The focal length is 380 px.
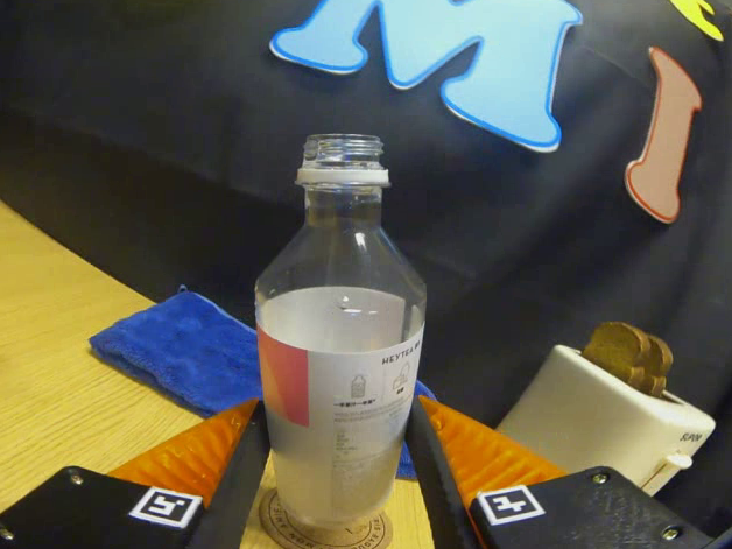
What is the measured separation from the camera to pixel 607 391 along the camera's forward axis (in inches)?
9.39

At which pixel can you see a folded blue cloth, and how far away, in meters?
(176, 347), 0.300 meters

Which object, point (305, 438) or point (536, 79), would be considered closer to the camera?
point (305, 438)

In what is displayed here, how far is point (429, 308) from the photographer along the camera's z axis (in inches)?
15.80

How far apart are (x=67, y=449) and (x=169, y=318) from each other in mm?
202

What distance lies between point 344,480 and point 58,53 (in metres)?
0.665

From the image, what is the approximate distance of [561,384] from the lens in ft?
1.021

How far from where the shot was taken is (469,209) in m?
0.381

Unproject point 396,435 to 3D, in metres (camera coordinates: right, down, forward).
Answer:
(0.013, 0.068, 0.127)

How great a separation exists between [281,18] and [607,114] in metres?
0.440

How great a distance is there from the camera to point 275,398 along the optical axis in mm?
116

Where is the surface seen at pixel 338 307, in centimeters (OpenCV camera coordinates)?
(-0.8, 1.0, 10.4)

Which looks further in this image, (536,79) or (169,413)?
(536,79)

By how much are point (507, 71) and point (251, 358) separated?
1.518 feet

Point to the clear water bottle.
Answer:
(339,365)

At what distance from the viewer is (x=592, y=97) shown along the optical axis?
366 mm

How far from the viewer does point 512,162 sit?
374mm

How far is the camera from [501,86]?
0.358 meters

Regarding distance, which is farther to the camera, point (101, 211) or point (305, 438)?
point (101, 211)

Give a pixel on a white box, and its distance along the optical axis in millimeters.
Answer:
[596,417], 234 millimeters

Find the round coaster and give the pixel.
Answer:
(330, 541)
